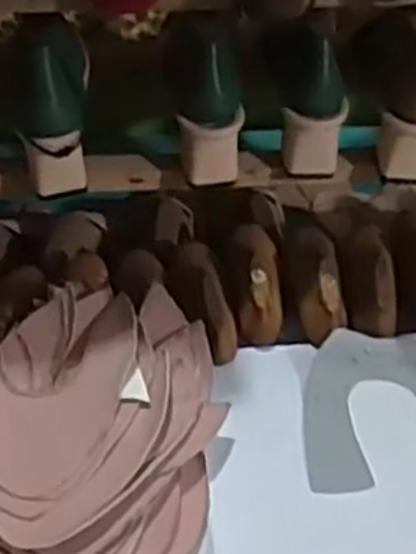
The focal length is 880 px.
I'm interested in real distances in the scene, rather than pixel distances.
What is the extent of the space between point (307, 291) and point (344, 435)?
13.4cm

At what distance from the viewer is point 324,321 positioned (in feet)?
2.558

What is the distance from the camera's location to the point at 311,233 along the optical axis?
2.837 feet

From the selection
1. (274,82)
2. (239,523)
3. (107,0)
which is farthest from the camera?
(274,82)

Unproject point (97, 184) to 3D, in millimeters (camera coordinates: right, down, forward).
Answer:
(-99, -82, 778)

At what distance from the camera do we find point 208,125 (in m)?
0.740

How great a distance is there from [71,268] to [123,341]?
15.8cm

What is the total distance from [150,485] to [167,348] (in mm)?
112

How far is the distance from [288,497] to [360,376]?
0.134 metres

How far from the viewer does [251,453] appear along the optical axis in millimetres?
729

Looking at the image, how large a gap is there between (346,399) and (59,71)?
1.200 ft

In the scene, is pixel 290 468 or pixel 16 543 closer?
pixel 16 543

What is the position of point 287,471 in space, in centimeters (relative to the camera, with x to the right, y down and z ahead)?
(6.4, 15.8, 72.0)

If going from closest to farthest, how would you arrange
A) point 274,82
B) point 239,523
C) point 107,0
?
point 107,0 → point 239,523 → point 274,82

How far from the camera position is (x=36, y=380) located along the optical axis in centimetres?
71.2

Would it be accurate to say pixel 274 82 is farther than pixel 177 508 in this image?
Yes

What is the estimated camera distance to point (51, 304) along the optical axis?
2.433ft

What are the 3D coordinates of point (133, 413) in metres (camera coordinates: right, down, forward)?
(-0.058, 0.105, 0.674)

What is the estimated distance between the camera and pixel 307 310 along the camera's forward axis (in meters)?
0.795

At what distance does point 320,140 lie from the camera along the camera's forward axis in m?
0.763

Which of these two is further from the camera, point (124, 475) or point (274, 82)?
point (274, 82)

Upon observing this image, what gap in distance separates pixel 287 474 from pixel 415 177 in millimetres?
280

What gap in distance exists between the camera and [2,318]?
747mm
